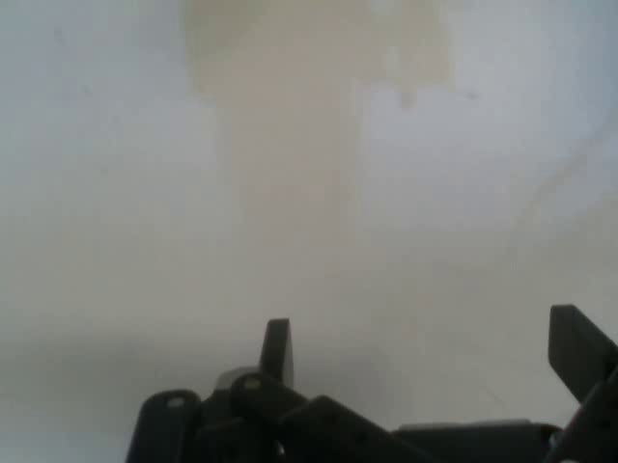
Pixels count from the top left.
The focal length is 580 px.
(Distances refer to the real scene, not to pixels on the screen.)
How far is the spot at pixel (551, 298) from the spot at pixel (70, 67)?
336 millimeters
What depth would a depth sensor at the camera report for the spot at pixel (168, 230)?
376 millimeters
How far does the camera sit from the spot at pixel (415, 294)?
377 millimeters
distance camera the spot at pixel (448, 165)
369 millimeters
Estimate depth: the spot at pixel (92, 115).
370 millimeters
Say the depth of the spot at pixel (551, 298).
374 millimeters
